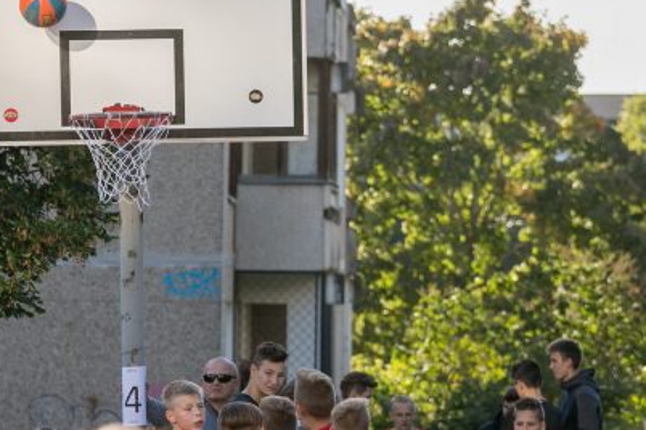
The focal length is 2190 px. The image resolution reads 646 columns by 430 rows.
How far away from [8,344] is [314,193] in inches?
195

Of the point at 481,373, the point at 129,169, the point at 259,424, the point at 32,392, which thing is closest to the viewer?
the point at 259,424

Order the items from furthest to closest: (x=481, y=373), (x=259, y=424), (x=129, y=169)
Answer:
1. (x=481, y=373)
2. (x=129, y=169)
3. (x=259, y=424)

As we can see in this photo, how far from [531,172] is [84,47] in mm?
34438

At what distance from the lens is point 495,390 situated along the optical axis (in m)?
34.5

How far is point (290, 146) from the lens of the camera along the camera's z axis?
32.1m

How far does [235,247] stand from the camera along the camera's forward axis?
1228 inches

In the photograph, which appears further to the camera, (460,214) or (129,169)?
(460,214)

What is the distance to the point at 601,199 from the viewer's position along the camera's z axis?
5033cm

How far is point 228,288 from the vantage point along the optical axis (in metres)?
30.3

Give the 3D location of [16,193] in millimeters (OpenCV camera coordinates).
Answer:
(-3056, -217, 21764)

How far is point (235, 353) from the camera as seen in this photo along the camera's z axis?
31521 mm

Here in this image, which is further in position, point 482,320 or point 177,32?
point 482,320

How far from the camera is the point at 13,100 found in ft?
54.4

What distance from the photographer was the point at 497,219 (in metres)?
51.7

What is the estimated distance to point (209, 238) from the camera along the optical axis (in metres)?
30.1

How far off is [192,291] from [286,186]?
7.91ft

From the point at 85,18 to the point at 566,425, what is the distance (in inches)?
195

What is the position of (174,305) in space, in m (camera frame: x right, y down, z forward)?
(-2.04, 1.25, 29.99)

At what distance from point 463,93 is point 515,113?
132cm

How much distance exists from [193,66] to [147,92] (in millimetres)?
404

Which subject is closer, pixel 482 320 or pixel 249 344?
pixel 249 344

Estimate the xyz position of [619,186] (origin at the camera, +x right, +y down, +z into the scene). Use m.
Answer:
(6.74, -0.64, 50.39)
